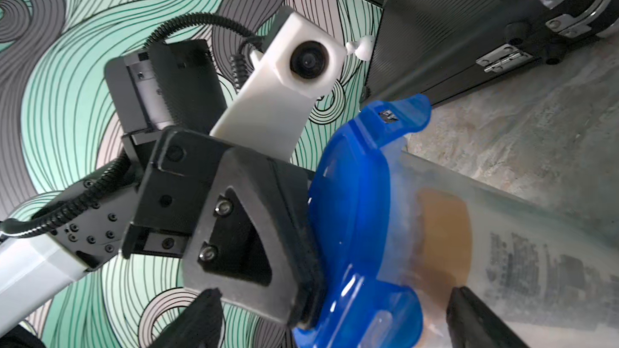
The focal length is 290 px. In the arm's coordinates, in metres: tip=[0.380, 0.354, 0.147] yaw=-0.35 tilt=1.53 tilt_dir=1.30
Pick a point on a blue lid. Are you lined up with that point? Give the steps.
Blue lid: at (370, 322)
Spot straight below the gripper: (330, 303)
Error right in the picture ≈ 0.012 m
Error up in the picture ≈ -0.009 m
Picture right, in the arm's axes = (cos(yaw), sin(yaw)) = (cos(-0.35), sin(-0.35)) = (0.939, -0.343)
Picture up, in the arm's axes = (-sin(yaw), cos(yaw)) = (0.343, 0.939)
Move = error right × picture right + error up × picture up = 0.012 × (0.939, -0.343) + (-0.009) × (0.343, 0.939) = (0.008, -0.013) m
New position = tip + move = (0.380, 0.354) + (0.008, -0.013) = (0.388, 0.341) m
Distance to move = √(0.008² + (-0.013)²) = 0.015 m
Lined up (within 0.02 m)? 0.015 < 0.02, so yes
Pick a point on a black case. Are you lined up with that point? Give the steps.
Black case: at (469, 27)
Spot straight below the gripper: (330, 303)
Error right in the picture ≈ 0.086 m
Error up in the picture ≈ 0.173 m
Picture right, in the arm's axes = (cos(yaw), sin(yaw)) = (cos(-0.35), sin(-0.35)) = (0.939, -0.343)
Picture up, in the arm's axes = (-sin(yaw), cos(yaw)) = (0.343, 0.939)
Move = error right × picture right + error up × picture up = 0.086 × (0.939, -0.343) + 0.173 × (0.343, 0.939) = (0.140, 0.133) m
New position = tip + move = (0.380, 0.354) + (0.140, 0.133) = (0.520, 0.487) m
Distance to move = √(0.140² + 0.133²) = 0.193 m
Lined up (within 0.02 m)? 0.193 ≥ 0.02, so no
